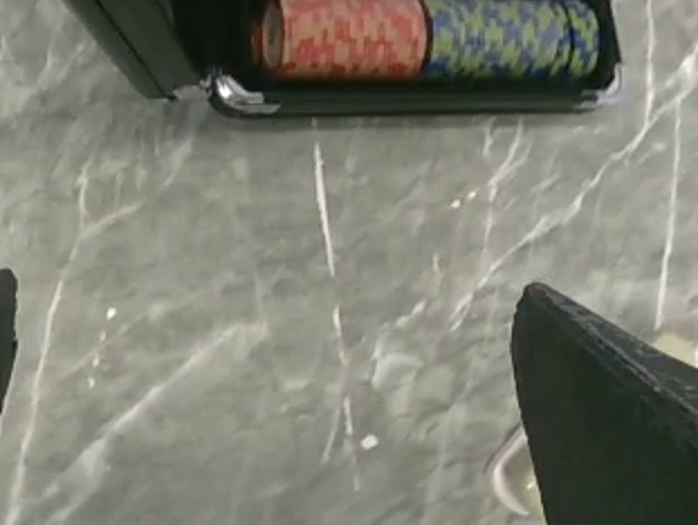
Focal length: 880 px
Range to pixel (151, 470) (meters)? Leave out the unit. 0.365
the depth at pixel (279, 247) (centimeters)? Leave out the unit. 39.9
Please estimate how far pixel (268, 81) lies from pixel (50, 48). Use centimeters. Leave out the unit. 9.8
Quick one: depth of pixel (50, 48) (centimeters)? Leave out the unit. 37.3
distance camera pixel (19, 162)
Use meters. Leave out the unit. 0.362
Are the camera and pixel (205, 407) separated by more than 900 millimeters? No.
